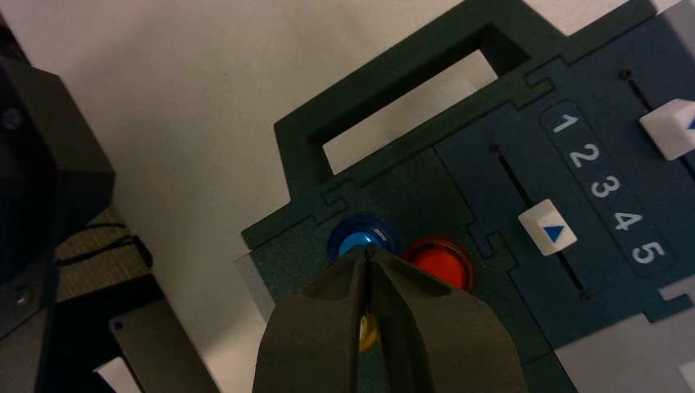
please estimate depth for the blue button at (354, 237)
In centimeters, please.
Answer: The blue button at (354, 237) has a depth from the camera of 15.0 centimeters.
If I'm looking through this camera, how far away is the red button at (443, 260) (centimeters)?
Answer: In this image, the depth of the red button at (443, 260) is roughly 14.2 centimeters.
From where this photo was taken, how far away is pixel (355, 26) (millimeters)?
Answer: The distance from the camera to pixel (355, 26) is 245 millimeters.
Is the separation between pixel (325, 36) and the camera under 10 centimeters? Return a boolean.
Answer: False
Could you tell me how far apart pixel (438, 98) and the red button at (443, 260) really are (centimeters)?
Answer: The real-world distance between pixel (438, 98) and the red button at (443, 260) is approximately 13.5 centimeters.
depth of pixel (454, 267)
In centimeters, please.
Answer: The distance from the camera to pixel (454, 267) is 14.2 centimeters.
